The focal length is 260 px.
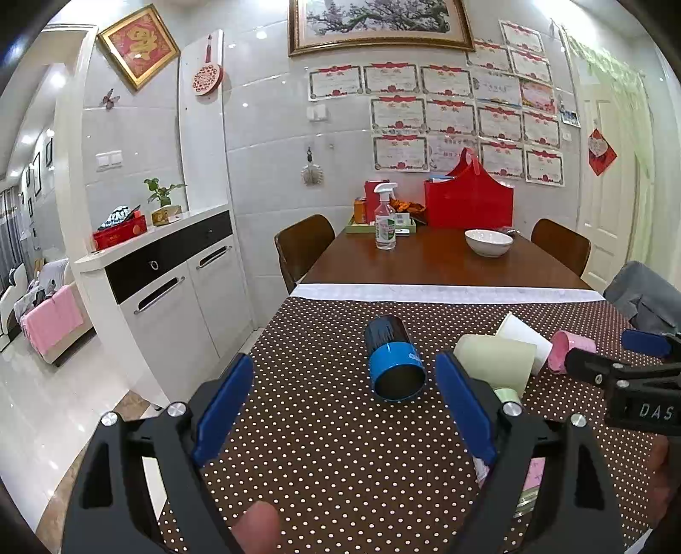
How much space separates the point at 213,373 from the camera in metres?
1.276

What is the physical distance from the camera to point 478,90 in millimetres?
922

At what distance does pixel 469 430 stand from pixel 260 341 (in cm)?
41.2

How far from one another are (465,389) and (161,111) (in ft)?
6.117

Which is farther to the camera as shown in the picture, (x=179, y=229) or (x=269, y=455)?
(x=179, y=229)

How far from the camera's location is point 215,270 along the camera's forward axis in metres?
1.320

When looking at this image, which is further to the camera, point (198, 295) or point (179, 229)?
point (198, 295)

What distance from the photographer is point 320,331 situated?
465mm

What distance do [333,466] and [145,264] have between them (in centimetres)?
102.9

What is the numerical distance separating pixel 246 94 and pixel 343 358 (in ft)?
4.954

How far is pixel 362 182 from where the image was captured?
1.262 meters

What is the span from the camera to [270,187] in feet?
4.449

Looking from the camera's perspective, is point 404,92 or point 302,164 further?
point 302,164

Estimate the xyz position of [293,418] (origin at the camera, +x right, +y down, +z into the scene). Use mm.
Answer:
(-61, 165, 294)

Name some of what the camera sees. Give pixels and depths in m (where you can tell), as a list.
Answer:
- spray bottle (385, 220): 0.820 m
- white paper cup (526, 339)
- blue-and-black cup (394, 360): 0.292 m
- white bowl (488, 242)
- white cabinet (170, 281): 0.991 m
- red bag (468, 200): 1.014 m

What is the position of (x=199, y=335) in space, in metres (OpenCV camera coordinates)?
(-0.731, 0.251, 1.186)

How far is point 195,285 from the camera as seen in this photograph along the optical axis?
1.159 meters

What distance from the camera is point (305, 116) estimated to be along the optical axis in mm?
1153
